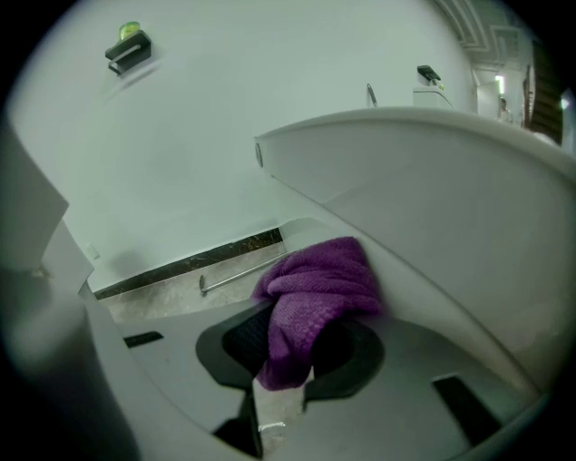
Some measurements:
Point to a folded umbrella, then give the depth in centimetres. not in view
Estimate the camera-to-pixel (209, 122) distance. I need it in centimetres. about 40.0 cm
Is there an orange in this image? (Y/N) N
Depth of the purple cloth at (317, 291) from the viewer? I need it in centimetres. about 8.3 cm
